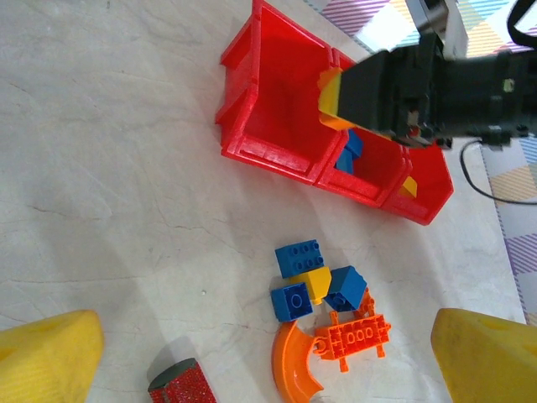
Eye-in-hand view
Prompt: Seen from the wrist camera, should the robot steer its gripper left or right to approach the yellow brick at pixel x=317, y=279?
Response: right

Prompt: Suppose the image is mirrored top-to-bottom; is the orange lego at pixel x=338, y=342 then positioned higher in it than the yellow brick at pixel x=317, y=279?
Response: yes

